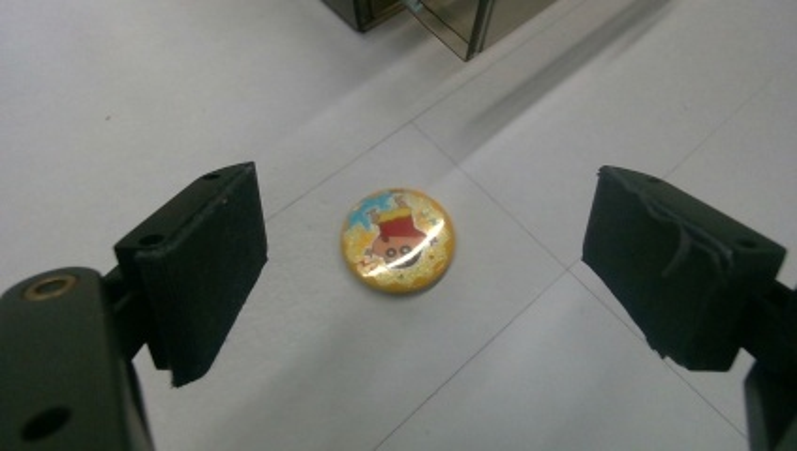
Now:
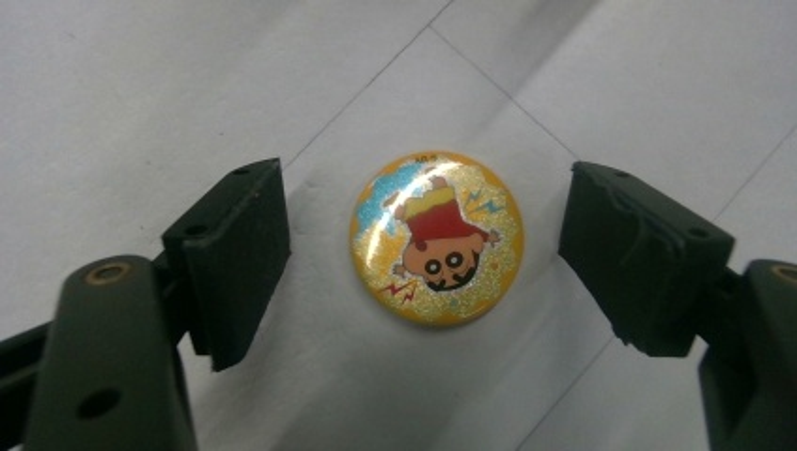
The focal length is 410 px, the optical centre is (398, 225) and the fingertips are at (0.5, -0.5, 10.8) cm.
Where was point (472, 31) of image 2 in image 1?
[437, 126]
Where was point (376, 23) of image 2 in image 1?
[379, 118]
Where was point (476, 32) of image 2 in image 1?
[439, 127]
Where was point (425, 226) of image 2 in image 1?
[390, 228]
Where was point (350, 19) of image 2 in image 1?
[363, 115]
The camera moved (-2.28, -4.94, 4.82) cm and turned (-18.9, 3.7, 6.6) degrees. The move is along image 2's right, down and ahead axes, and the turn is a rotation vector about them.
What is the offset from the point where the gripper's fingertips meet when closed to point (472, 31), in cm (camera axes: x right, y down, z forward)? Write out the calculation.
Match in image 1: (437, 126)
Lens distortion: small
With the camera's turn undone = (437, 126) rotated by (18.9, -3.7, -6.6) degrees = (392, -38)
Parallax in x = 392 − 472 = -80 px
Pixels from centre = 392 − 398 = -6 px
Depth = (focal length × move right − pixels from centre × move ahead) ÷ parallax = (410 × (-2.28) − (-6) × 4.82) ÷ (-80) = (-934.8 − (-28.92)) ÷ (-80) = -905.88 ÷ (-80) = 11.3 cm
Right of the camera = (x − centre x) × depth ÷ focal length = (472 − 398) × 11.3 ÷ 410 = 2.0 cm
Down from the camera = (y − centre y) × depth ÷ focal length = (31 − 225) × 11.3 ÷ 410 = -5.3 cm
Offset = (right, down, depth) − fingertips = (2.0, -5.3, 11.3) − (0.5, -0.5, 10.8) = (1.5, -4.8, 0.5) cm
Would closing now pinch that exact spot? no
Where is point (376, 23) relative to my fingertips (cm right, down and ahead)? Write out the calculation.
Match in image 1: (379, 118)
Lens distortion: small
With the camera's turn undone = (379, 118) rotated by (18.9, -3.7, -6.6) degrees = (324, -42)
Parallax in y = -42 − 23 = -65 px
Pixels from centre = -42 − 225 = -267 px
Depth = (focal length × move down − pixels from centre × move ahead) ÷ parallax = (410 × (-4.94) − (-267) × 4.82) ÷ (-65) = (-2025.4 − (-1286.94)) ÷ (-65) = -738.46 ÷ (-65) = 11.4 cm
Right of the camera = (x − centre x) × depth ÷ focal length = (376 − 398) × 11.4 ÷ 410 = -0.6 cm
Down from the camera = (y − centre y) × depth ÷ focal length = (23 − 225) × 11.4 ÷ 410 = -5.6 cm
Offset = (right, down, depth) − fingertips = (-0.6, -5.6, 11.4) − (0.5, -0.5, 10.8) = (-1.1, -5.1, 0.6) cm
Would closing now pinch that exact spot? no
